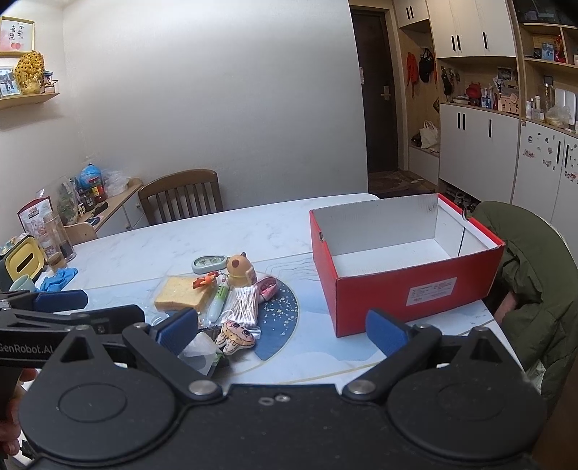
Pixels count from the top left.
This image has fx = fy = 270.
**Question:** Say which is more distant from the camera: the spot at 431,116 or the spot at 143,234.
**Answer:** the spot at 431,116

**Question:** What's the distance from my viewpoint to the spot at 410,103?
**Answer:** 8.2 feet

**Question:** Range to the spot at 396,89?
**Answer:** 8.3 feet

